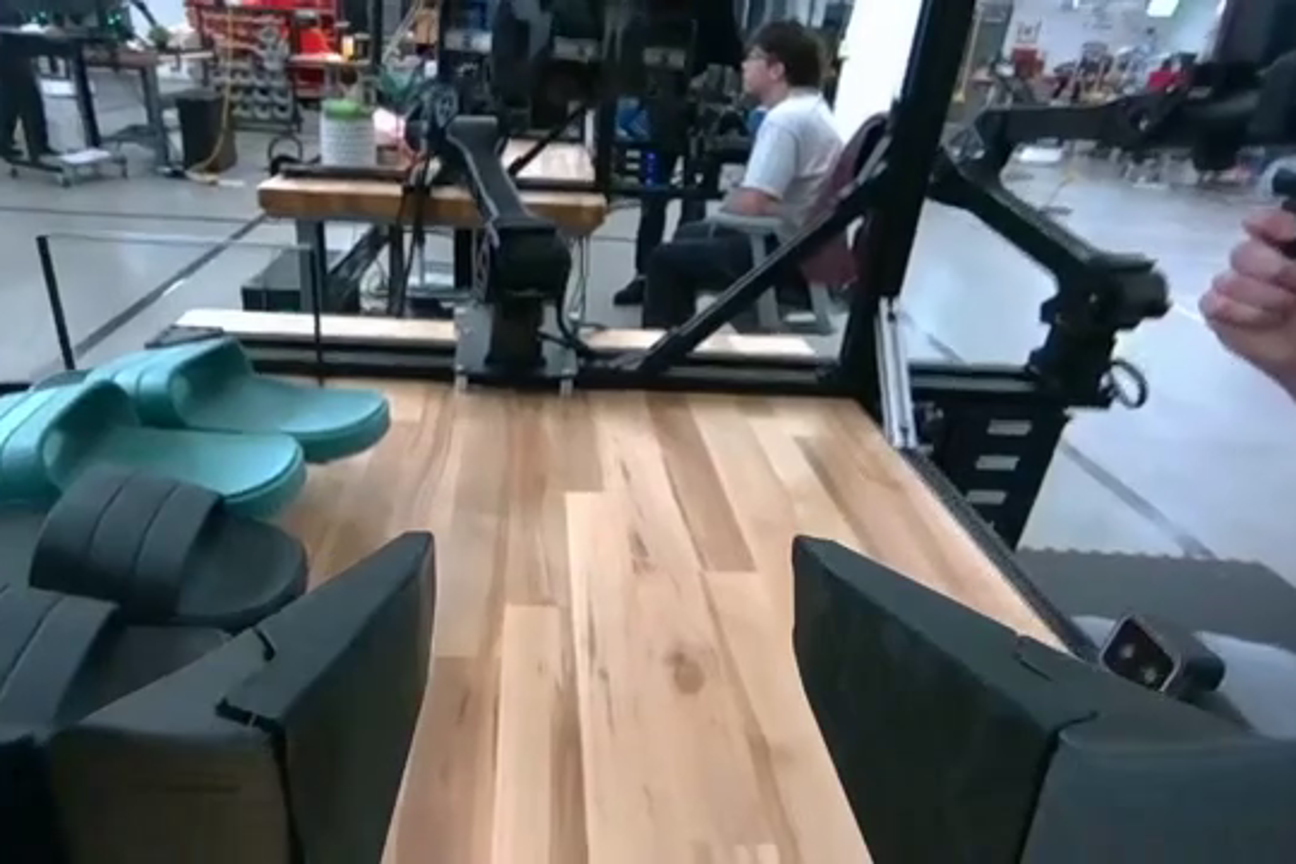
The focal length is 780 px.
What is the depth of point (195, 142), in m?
5.55
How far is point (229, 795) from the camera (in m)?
0.05
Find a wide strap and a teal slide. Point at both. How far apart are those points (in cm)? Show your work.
Wide strap: pixel (126, 524), depth ≈ 38.5 cm
Teal slide: pixel (3, 457), depth ≈ 44.8 cm
Gap in the image plane ≈ 11.1 cm
Depth gap = 44.8 - 38.5 = 6.3 cm
Straight-line distance = sqrt(gap in the image plane^2 + depth gap^2) = sqrt(11.1^2 + 6.3^2) = 12.8 cm
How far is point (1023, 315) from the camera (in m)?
3.48
